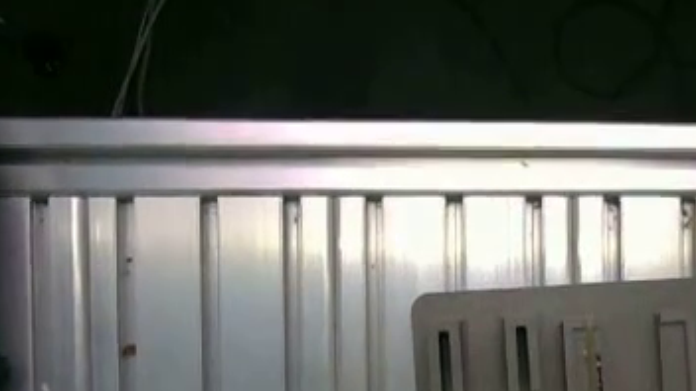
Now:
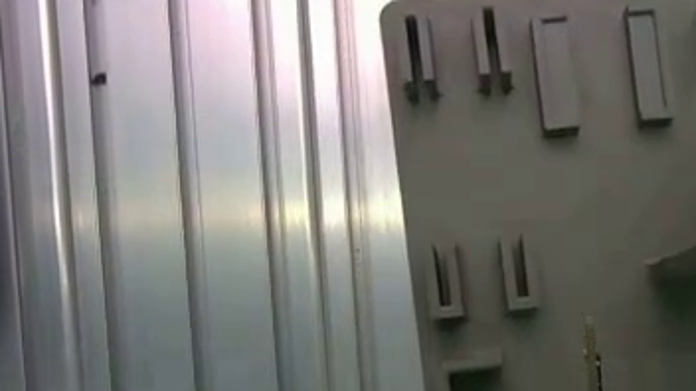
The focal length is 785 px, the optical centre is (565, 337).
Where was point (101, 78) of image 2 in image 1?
[131, 349]
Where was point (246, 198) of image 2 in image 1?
out of view
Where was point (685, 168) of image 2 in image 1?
out of view
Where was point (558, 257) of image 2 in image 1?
out of view
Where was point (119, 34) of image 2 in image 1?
[151, 312]
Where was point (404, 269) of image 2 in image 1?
out of view
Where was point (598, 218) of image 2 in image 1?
out of view
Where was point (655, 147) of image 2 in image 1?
out of view
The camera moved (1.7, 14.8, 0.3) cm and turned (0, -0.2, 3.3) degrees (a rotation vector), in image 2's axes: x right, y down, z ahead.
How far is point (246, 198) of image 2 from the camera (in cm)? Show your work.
In image 1: out of view, so can't triangulate
Depth ≈ 38.2 cm
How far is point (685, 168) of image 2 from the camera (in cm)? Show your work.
In image 1: out of view, so can't triangulate
Depth ≈ 39.3 cm
